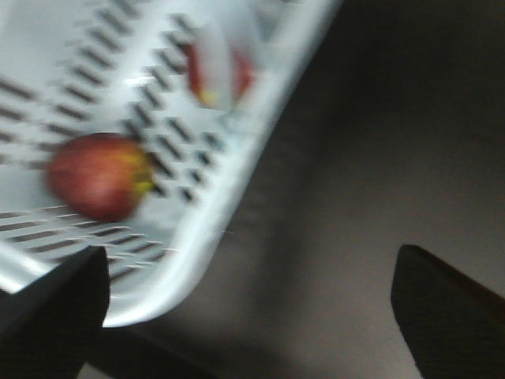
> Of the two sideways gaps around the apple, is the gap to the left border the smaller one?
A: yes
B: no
A
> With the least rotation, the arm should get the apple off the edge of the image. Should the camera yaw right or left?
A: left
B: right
B
